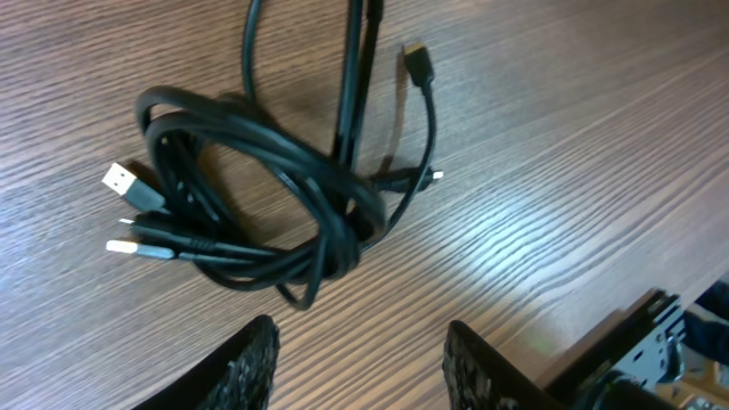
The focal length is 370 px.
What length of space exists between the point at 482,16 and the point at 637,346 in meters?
0.351

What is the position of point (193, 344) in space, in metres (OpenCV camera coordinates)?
(-0.102, 0.082, 0.218)

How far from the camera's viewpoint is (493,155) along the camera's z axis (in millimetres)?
285

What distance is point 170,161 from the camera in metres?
0.180

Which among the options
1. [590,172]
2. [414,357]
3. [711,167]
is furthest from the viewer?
[711,167]

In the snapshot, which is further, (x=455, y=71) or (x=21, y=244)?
(x=455, y=71)

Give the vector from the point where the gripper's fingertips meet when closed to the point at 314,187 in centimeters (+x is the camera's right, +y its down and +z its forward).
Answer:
(-1.9, -4.1, 4.9)

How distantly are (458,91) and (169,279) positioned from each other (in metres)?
0.223

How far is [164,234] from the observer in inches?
7.29

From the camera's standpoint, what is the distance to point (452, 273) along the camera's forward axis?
288mm

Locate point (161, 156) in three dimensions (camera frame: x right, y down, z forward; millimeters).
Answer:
(-97, -24, 175)

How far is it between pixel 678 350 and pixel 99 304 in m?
0.534

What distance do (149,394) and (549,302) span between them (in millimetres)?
323

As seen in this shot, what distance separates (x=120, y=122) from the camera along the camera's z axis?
18.6 cm

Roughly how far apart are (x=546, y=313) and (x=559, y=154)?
0.147 meters

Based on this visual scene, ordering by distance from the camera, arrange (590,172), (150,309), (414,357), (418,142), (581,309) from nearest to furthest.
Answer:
1. (150,309)
2. (418,142)
3. (414,357)
4. (590,172)
5. (581,309)

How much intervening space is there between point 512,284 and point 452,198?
103 mm

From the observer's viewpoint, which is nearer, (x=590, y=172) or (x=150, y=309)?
(x=150, y=309)

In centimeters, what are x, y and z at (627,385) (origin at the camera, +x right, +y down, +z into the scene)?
(24.5, 16.8, 34.2)

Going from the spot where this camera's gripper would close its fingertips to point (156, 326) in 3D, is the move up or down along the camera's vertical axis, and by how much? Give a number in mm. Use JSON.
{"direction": "down", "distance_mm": 35}

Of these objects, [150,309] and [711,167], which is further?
[711,167]

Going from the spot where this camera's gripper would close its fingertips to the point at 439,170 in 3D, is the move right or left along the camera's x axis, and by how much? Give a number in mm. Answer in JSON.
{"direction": "right", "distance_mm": 54}

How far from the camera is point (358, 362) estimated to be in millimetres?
267

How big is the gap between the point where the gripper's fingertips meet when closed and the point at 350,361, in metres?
0.186

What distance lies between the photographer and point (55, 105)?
174mm

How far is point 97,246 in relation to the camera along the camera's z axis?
0.624 feet

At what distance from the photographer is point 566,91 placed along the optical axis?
305mm
